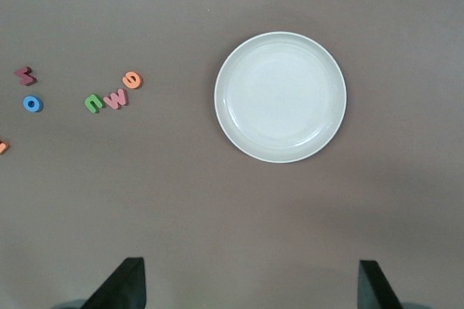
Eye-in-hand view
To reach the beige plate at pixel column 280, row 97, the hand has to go right.
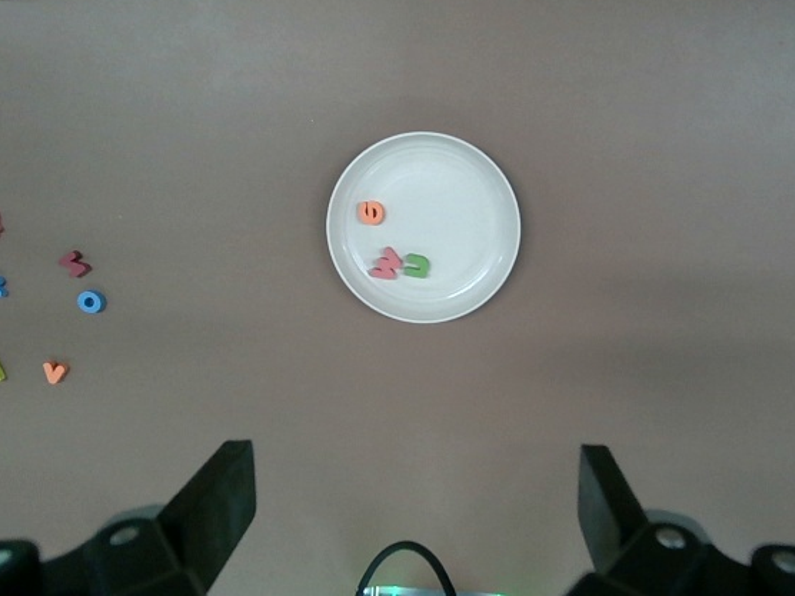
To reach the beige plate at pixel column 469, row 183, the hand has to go right.
